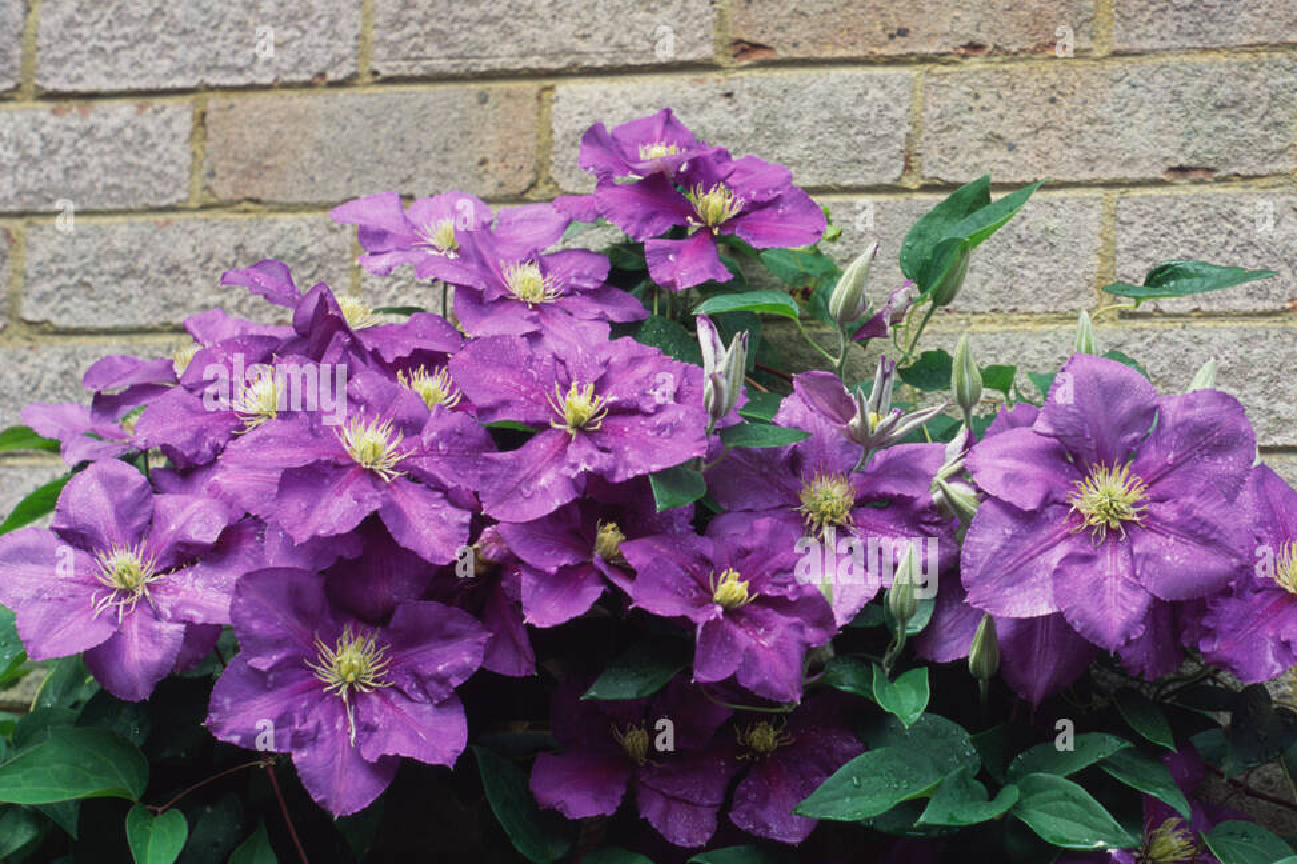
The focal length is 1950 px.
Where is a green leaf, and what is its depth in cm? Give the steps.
Position in the image: (893, 771)
Edges: (801, 815), (968, 735)
Apparent size = √((968 - 801)² + (815 - 735)²) = 185 px
Physical size ≈ 8.5 cm
Depth = focal length · physical size / apparent size = 1950 · 8.5 / 185 = 89.6 cm
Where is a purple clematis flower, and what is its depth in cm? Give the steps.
Position in the image: (1108, 503)
Edges: (965, 586), (1249, 423)
Apparent size = √((1249 - 965)² + (586 - 423)²) = 327 px
Physical size ≈ 15.2 cm
Depth = focal length · physical size / apparent size = 1950 · 15.2 / 327 = 90.6 cm
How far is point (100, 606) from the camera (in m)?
0.911
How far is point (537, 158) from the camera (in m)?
1.172
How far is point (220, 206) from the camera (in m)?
1.202
